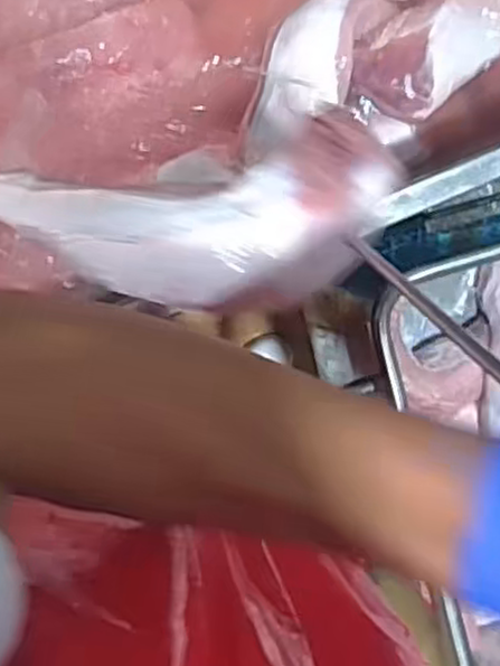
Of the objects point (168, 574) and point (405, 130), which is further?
point (405, 130)

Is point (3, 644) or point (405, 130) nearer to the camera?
point (3, 644)

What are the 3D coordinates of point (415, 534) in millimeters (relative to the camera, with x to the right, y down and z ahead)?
(48, 57, 245)

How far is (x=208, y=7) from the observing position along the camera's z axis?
3.333 feet

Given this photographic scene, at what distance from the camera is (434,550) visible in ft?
0.800

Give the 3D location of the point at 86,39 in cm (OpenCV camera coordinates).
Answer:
(-20.3, -36.3, 96.6)

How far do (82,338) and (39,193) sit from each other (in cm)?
45.1

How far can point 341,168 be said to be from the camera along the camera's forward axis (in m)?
0.595

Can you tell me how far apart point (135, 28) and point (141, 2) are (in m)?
0.033

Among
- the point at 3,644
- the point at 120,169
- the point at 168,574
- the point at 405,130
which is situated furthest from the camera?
the point at 405,130

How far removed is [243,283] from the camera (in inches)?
23.21

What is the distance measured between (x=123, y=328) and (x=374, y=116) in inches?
31.33

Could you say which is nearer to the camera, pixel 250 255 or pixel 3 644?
pixel 3 644

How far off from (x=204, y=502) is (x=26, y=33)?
85.2 centimetres

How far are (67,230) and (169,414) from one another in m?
0.434

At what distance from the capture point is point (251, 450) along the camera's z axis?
0.265 meters

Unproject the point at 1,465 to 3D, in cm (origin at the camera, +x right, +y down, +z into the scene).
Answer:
(-8.0, 4.1, 27.3)

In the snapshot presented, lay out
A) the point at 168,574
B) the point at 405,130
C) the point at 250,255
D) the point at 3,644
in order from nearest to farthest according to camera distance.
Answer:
the point at 3,644
the point at 168,574
the point at 250,255
the point at 405,130

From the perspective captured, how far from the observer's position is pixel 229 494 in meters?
0.269

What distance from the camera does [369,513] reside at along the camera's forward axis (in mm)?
250

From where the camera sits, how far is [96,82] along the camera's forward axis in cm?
95.2

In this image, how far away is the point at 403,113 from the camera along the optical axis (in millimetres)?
968

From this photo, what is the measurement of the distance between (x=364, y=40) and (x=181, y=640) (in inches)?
33.06
